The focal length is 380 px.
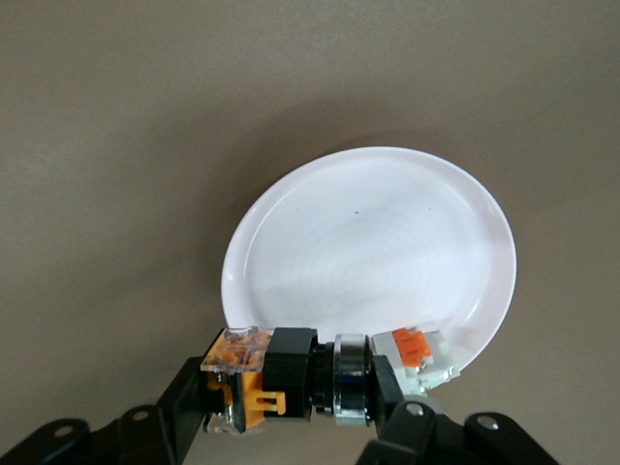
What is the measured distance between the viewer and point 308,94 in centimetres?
20.8

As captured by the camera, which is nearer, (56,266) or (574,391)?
(56,266)

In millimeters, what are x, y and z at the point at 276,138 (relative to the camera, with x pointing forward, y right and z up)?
(216, -20, 55)

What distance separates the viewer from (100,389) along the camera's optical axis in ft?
0.909

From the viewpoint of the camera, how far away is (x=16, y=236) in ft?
0.754

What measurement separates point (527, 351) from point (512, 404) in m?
0.054

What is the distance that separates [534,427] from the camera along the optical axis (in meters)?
0.314

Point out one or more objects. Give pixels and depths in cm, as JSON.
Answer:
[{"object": "orange switch", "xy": [291, 378], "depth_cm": 13.7}]

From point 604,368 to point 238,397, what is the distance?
305 mm

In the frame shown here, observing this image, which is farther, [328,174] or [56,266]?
[56,266]

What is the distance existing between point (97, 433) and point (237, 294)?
134 millimetres

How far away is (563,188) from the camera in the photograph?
23.5 cm

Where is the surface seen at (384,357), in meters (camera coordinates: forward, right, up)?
(0.148, 0.029, -0.049)

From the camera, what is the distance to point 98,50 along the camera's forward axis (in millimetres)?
194

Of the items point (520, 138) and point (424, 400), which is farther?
point (520, 138)

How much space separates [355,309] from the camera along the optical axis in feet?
0.846

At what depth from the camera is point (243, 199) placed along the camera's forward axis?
9.02 inches

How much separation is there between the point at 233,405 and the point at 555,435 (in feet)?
1.045
